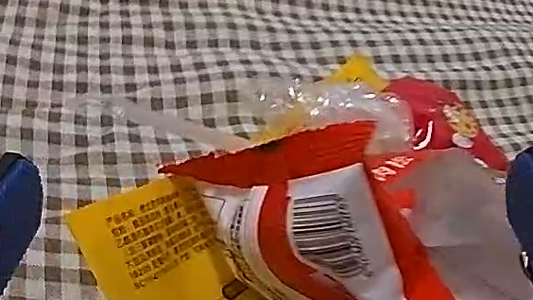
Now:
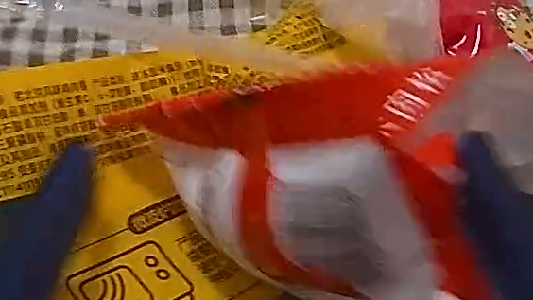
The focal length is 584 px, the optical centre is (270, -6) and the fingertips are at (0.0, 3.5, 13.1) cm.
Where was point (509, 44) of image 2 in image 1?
[453, 136]
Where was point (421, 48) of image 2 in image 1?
[386, 141]
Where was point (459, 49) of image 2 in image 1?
[415, 141]
